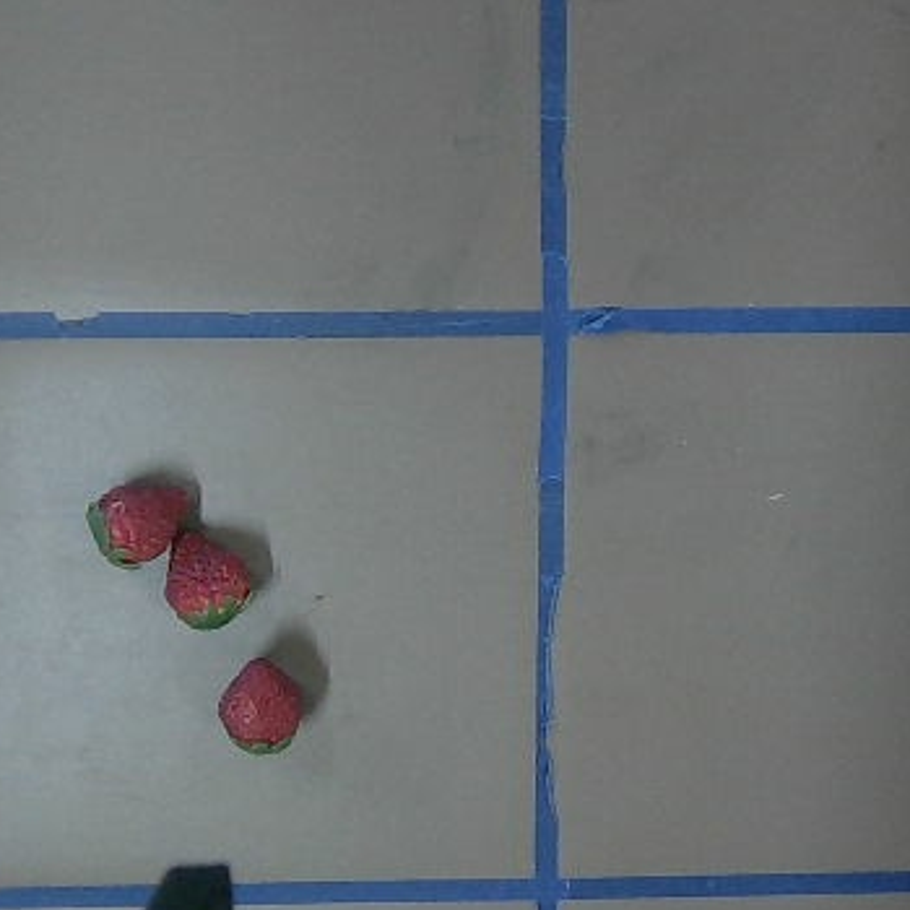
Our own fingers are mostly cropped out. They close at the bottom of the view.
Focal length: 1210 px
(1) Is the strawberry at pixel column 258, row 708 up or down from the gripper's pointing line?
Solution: Down
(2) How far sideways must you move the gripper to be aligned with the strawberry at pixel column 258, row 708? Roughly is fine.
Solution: Left 11 cm
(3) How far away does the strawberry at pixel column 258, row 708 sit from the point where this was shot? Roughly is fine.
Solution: 46 cm
